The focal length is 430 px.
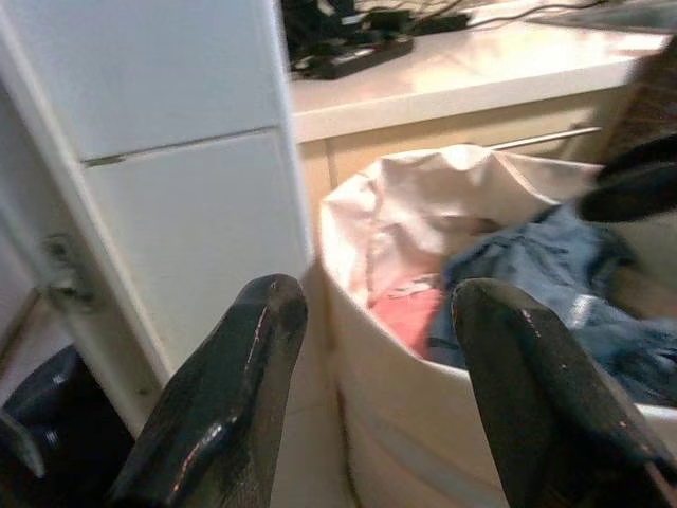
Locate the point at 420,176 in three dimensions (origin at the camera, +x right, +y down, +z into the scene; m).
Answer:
(0.094, -0.094, 0.518)

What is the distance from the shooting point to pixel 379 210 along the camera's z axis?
0.516 meters

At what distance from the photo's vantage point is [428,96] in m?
0.532

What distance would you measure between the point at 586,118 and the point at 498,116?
0.505ft

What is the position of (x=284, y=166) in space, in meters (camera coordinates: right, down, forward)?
(-0.040, -0.060, 0.294)

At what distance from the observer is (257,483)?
0.066 m

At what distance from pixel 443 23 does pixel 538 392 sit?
3.041 ft

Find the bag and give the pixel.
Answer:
(422,424)

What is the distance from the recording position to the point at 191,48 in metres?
0.238

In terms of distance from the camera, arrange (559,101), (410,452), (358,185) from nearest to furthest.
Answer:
(410,452) < (358,185) < (559,101)

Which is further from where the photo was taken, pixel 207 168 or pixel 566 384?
pixel 207 168

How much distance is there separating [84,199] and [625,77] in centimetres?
68.6

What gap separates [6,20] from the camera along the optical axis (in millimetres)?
208

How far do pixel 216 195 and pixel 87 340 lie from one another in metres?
0.156

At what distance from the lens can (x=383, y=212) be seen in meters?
0.524

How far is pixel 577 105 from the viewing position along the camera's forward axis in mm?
615

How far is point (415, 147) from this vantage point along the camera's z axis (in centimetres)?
57.6

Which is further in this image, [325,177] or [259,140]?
[325,177]
